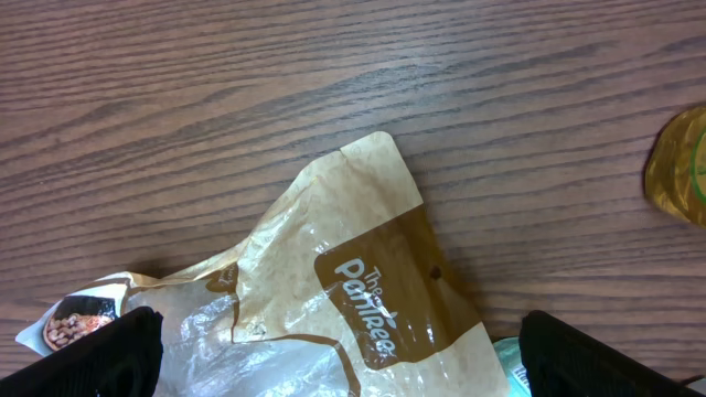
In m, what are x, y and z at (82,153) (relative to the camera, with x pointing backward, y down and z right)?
(-0.220, -0.027, -0.166)

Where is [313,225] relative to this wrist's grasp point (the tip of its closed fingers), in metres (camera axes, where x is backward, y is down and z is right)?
(-0.077, -0.021, -0.017)

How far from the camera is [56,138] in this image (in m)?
0.220

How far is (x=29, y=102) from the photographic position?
0.719ft

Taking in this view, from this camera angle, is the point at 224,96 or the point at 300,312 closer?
the point at 300,312

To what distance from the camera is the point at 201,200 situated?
8.44 inches

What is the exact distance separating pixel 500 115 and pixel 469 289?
98 millimetres

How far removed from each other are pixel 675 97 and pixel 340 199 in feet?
0.579

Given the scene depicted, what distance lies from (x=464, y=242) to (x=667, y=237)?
0.105 meters

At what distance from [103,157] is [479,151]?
223 mm

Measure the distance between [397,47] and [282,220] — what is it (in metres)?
0.109

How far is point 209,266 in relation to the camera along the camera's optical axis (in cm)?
20.1

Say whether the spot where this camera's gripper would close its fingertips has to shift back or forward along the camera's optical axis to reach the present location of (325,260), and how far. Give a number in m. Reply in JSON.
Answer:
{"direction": "forward", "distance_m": 0.073}

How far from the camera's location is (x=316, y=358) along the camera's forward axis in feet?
0.590

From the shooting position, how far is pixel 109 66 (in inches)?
8.29

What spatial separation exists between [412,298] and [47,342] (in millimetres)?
188

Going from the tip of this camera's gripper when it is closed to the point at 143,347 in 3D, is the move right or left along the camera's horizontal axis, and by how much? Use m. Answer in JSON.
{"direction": "left", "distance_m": 0.050}

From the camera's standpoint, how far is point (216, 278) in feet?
0.600

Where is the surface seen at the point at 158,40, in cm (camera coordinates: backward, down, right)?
(-20.5, -9.1, -11.1)

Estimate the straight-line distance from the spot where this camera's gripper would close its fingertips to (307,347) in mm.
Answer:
94

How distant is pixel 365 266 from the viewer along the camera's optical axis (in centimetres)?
16.8

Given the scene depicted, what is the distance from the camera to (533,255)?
0.196 metres

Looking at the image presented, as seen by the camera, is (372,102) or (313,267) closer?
(313,267)

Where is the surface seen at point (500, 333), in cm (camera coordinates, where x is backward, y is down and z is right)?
(-20.4, 7.8, 8.6)

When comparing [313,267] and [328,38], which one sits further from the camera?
[328,38]
